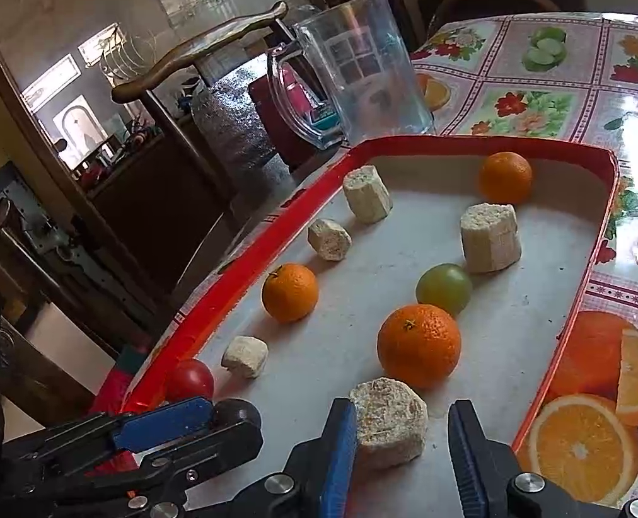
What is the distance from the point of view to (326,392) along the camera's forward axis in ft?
0.603

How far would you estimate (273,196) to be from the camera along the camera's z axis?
0.411 meters

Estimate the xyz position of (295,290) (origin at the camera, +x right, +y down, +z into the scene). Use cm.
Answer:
(-1.3, 1.8, 22.1)

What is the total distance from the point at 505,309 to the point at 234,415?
142mm

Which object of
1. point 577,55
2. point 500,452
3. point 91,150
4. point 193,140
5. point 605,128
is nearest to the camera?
point 500,452

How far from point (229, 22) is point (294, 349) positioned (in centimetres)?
79.8

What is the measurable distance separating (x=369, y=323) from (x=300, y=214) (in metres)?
0.116

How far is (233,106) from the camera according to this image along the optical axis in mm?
701

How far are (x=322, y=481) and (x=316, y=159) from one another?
390 mm

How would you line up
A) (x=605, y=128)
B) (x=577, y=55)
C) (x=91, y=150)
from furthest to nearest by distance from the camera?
1. (x=91, y=150)
2. (x=577, y=55)
3. (x=605, y=128)

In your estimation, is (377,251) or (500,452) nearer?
(500,452)

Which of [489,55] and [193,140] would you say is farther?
[193,140]

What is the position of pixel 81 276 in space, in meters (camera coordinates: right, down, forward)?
(-0.748, 0.027, 1.044)

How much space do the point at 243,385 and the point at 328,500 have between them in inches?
5.91

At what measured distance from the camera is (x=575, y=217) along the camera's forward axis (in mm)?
186

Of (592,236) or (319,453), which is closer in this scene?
(319,453)

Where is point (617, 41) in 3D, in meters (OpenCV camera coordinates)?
(0.294, -0.252, 0.274)

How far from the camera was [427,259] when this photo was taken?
0.218 metres

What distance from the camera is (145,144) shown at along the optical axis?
1.101 meters

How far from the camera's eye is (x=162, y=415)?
0.580 feet

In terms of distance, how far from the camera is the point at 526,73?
1.077ft

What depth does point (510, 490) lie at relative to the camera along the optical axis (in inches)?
2.52

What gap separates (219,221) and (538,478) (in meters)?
0.506
